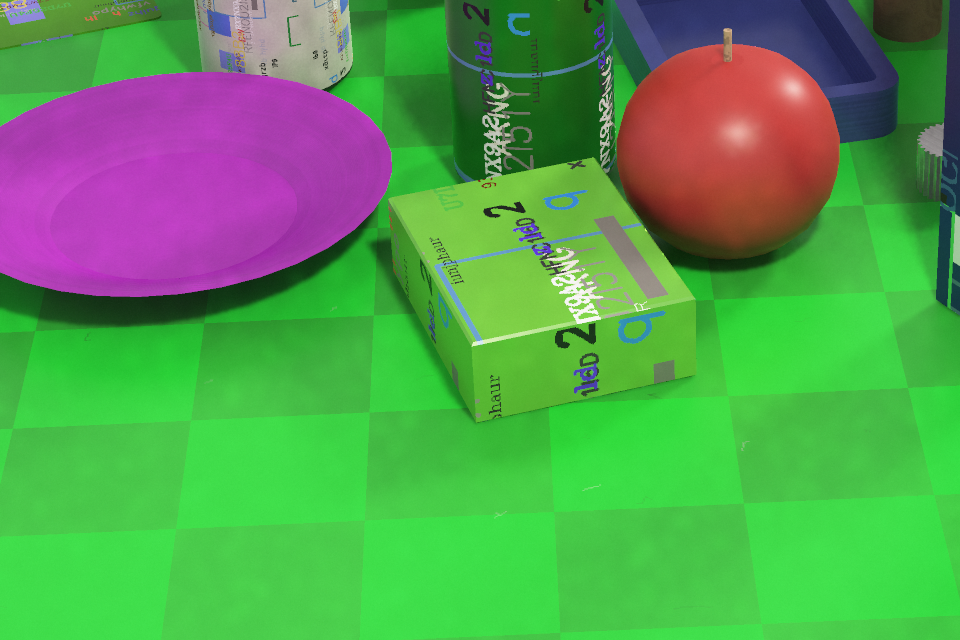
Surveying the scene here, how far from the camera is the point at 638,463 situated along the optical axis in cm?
77.8

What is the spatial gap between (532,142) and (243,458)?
0.157 meters

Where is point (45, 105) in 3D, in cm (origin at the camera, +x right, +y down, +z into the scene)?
(-14.6, -7.2, 93.6)

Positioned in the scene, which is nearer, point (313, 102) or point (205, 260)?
point (205, 260)

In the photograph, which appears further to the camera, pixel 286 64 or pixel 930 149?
pixel 286 64

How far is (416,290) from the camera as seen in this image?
2.756 ft

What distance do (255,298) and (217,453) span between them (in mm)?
82

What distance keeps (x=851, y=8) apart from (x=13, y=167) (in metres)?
0.293

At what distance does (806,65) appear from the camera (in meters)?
0.964

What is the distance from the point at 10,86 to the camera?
3.238 feet

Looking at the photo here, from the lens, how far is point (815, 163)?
83.6 cm

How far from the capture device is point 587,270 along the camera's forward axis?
0.812 meters

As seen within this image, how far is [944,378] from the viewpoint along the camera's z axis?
0.805 m

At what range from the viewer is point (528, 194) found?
850mm

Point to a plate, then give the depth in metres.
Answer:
(183, 183), 0.914 metres

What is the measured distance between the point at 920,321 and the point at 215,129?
0.826 ft

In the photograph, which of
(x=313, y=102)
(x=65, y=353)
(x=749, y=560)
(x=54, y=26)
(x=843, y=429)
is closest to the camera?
(x=749, y=560)

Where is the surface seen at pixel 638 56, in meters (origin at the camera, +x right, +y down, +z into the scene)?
(0.054, -0.090, 0.953)
